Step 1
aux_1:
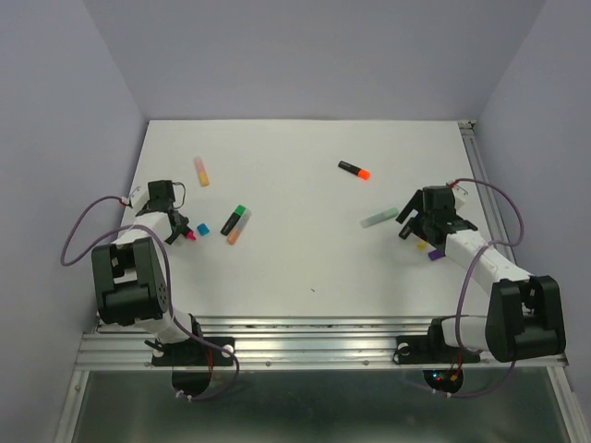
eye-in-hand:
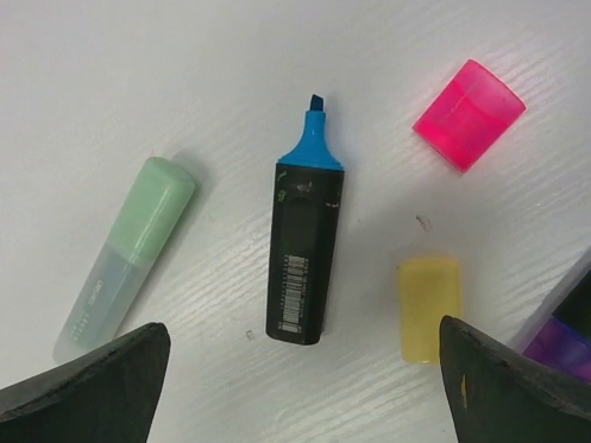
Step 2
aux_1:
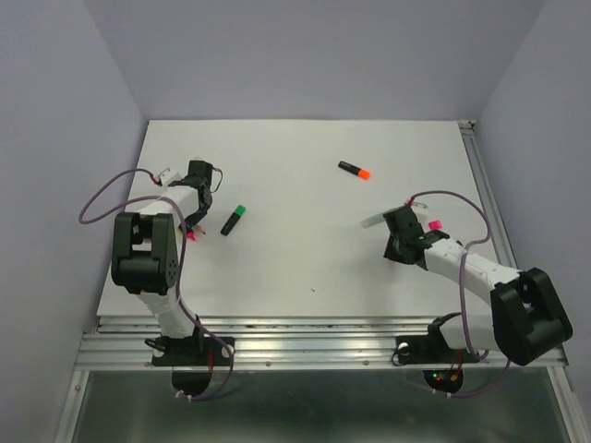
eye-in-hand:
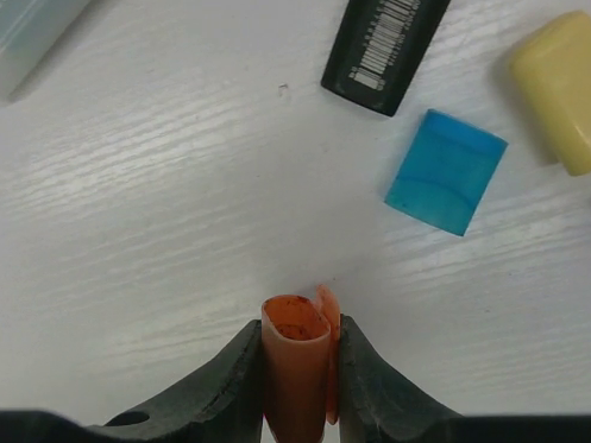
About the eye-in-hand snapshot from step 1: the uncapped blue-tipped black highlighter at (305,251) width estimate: 26 mm
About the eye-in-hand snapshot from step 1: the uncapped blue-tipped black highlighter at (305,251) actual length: 99 mm
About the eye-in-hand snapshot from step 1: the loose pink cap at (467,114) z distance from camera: 165 mm
